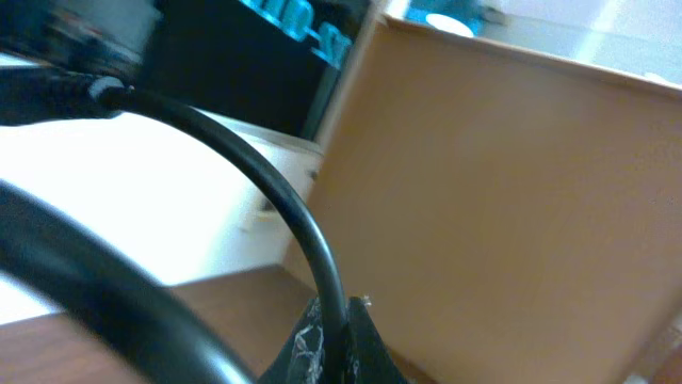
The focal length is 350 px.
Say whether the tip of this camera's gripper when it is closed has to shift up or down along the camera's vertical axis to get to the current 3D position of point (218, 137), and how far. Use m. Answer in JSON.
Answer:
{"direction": "up", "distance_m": 0.047}

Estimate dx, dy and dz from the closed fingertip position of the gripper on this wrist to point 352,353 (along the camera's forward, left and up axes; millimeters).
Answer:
(-30, -3, 4)

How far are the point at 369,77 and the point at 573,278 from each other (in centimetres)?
69.1

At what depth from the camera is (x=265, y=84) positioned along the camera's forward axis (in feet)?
2.65

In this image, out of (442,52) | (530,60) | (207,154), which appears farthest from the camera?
(442,52)

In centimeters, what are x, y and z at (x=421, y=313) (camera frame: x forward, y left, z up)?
(86.5, -19.9, -30.0)

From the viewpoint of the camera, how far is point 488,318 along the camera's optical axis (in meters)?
0.78

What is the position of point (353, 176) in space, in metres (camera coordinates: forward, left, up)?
(0.974, -0.032, 0.046)

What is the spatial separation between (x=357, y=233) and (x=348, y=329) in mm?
891

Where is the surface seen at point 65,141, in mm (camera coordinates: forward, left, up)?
(489, 395, 74)

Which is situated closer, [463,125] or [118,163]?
[118,163]

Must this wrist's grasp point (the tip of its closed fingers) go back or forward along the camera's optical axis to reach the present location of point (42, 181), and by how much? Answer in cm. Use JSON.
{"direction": "forward", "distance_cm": 39.2}

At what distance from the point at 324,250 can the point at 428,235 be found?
0.81 meters

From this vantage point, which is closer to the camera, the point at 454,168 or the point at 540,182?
the point at 540,182

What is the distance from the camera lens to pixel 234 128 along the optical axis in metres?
0.76

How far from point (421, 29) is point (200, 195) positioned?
682 millimetres

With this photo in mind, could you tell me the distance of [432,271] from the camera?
850mm

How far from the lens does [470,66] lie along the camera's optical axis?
2.693 ft

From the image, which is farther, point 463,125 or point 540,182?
point 463,125

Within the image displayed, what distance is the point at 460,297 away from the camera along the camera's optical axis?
0.81 m

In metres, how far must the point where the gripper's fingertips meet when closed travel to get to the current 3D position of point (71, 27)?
0.59

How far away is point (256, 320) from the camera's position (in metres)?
0.80

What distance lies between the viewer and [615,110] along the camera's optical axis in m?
0.68

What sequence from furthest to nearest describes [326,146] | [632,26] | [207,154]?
[632,26] > [326,146] > [207,154]

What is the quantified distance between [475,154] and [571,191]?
208mm

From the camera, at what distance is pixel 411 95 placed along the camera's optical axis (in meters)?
0.90

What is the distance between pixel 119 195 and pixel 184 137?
151mm
